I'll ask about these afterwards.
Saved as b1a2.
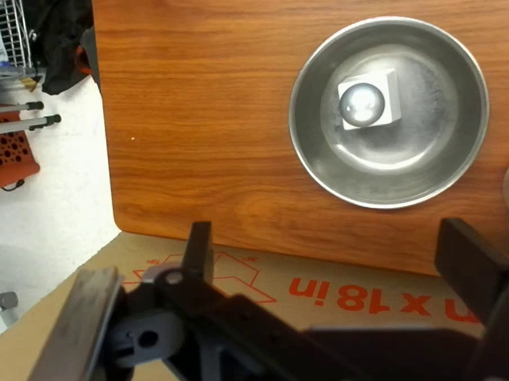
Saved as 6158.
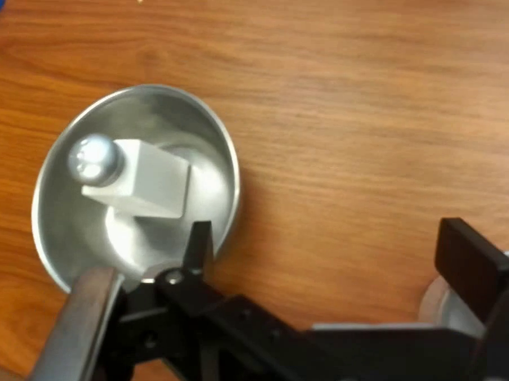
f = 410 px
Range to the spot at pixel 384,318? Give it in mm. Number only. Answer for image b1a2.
330

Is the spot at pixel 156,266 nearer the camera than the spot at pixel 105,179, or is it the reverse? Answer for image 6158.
spot at pixel 105,179

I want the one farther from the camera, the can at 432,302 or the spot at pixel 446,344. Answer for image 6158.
can at 432,302

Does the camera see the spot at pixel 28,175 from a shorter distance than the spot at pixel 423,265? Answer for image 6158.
no

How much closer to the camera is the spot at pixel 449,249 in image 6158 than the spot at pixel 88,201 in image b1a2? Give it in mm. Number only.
1192

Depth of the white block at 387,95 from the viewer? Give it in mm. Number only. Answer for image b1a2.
244

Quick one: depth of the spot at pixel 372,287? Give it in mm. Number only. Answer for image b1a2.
359

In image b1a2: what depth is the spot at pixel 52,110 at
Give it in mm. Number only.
1311

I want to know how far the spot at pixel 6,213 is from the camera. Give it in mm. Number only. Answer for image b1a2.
1503

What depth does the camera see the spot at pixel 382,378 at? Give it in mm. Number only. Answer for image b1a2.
81

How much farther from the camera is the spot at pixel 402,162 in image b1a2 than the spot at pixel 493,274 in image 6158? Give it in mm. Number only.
183

